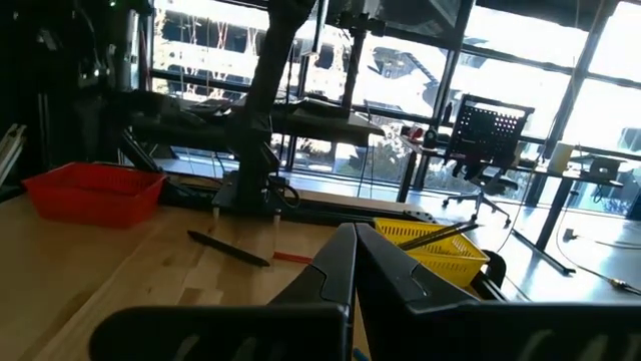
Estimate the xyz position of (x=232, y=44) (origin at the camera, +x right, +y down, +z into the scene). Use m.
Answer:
(-0.921, -1.338, 3.178)

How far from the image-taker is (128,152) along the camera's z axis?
1.784 feet

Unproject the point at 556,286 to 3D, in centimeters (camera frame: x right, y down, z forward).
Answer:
(163.6, 75.0, 229.0)

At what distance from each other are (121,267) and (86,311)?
3.02 inches

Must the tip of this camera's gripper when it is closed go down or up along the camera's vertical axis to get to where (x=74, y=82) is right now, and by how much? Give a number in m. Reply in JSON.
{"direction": "up", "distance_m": 0.172}

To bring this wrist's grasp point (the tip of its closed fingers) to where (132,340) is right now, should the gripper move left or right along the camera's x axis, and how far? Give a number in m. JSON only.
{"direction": "left", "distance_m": 0.032}

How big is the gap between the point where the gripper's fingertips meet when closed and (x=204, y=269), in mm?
365

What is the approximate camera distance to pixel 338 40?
3151 mm

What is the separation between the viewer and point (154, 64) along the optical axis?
3282 mm

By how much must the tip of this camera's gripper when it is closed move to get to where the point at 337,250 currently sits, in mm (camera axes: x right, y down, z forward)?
(-8, -1, -26)

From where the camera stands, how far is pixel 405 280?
0.067 m

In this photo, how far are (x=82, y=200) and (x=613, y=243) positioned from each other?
4.315 metres

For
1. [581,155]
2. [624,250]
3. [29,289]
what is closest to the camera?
[29,289]

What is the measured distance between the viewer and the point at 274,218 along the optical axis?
1.903 ft

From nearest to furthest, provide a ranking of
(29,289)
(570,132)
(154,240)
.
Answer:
(29,289) → (154,240) → (570,132)

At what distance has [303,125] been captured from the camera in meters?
0.993

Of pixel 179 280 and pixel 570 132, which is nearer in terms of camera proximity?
pixel 179 280

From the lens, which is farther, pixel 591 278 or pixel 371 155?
pixel 371 155

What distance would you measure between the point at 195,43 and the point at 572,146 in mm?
3387

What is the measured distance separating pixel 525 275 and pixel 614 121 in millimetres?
2658

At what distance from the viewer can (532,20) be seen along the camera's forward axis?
11.243 feet

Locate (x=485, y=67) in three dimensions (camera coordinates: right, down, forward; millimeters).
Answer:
(1727, -1233, 3517)

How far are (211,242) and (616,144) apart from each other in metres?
4.873

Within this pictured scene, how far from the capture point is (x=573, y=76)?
3.495 meters

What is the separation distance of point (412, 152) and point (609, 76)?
2.784 m

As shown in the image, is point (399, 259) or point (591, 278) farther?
point (591, 278)

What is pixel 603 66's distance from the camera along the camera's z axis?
3.494 m
